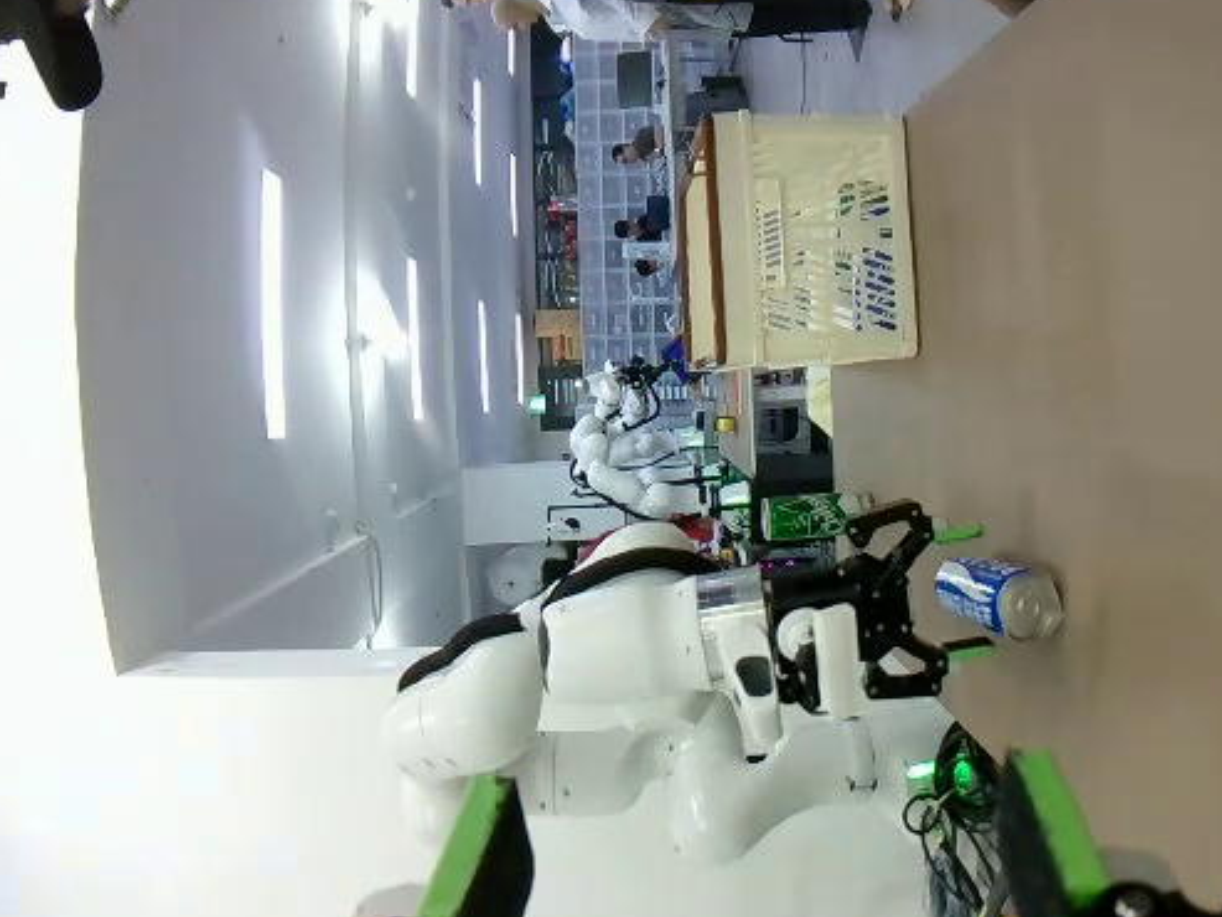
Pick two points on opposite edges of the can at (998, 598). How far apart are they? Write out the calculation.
Actual span ≈ 4.5 cm
Opposite edges: (989, 627), (1010, 564)
Span in the image = √((1010 − 989)² + (627 − 564)²) = 66 px
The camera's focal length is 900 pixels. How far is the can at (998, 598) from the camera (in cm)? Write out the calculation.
Depth = focal length × actual span ÷ span in the image = 900 × 4.5 ÷ 66 = 61.4 cm
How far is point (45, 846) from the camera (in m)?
1.53
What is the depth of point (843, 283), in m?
0.81
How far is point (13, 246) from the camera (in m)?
1.82
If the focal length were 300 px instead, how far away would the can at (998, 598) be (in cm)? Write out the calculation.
Depth = focal length × actual span ÷ span in the image = 300 × 4.5 ÷ 66 = 20.5 cm
